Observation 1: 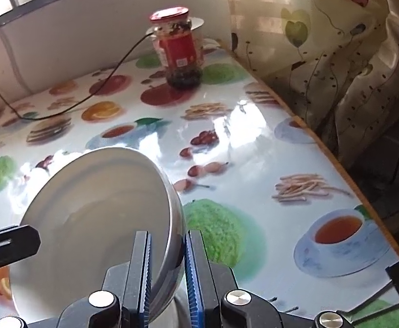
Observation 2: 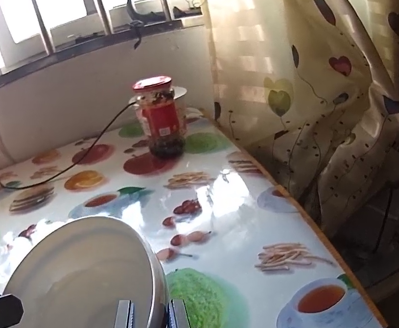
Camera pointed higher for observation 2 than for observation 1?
yes
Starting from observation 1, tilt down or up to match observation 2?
up
